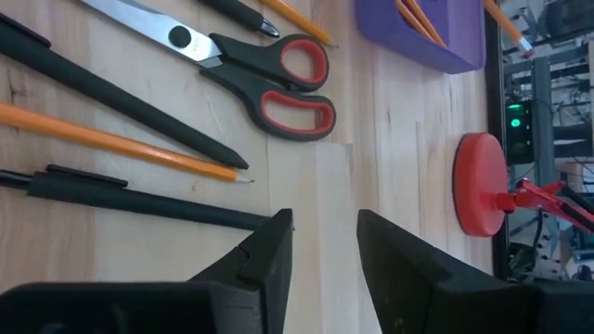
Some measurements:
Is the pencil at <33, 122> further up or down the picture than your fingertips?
The pencil at <33, 122> is further up in the picture.

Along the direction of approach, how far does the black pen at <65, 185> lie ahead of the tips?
About 14 mm.

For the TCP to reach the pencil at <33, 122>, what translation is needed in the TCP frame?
114 mm left, 32 mm up and 20 mm forward in the gripper frame.

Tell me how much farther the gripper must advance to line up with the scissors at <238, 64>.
90 mm.

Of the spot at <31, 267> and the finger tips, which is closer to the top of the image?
The finger tips are nearer the top of the image than the spot at <31, 267>.

